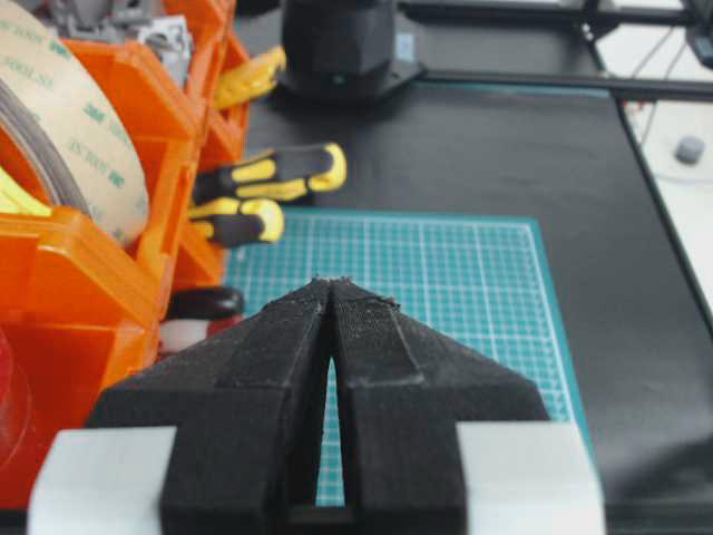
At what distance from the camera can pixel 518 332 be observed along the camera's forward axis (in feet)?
1.83

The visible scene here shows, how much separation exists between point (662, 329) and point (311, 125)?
0.38m

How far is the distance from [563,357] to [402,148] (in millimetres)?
271

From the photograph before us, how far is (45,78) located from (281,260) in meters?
0.38

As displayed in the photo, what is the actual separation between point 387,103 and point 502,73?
0.455 feet

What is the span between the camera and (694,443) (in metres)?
0.50

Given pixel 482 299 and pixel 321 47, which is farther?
pixel 321 47

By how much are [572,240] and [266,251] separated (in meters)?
0.27

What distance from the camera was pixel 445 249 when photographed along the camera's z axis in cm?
61.7

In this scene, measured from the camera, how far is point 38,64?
219 mm

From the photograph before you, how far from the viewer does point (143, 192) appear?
0.25 metres

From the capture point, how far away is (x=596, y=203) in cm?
67.0

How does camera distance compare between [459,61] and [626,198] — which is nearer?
[626,198]

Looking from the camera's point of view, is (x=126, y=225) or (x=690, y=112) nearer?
(x=126, y=225)

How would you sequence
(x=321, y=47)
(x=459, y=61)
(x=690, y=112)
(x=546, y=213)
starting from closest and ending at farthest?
1. (x=546, y=213)
2. (x=321, y=47)
3. (x=459, y=61)
4. (x=690, y=112)

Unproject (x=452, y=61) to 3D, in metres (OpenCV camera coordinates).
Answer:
(0.128, -0.236, 0.827)

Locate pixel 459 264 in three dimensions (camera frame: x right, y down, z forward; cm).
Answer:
(9.9, 0.1, 60.5)

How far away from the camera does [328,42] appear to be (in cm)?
72.6

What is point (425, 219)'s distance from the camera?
25.21 inches

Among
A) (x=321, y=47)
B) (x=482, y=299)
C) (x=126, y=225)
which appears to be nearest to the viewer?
(x=126, y=225)

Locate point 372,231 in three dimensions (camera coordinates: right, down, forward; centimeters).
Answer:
(2.6, -2.9, 62.6)

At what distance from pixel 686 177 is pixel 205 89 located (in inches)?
68.96

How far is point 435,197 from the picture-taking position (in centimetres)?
66.1
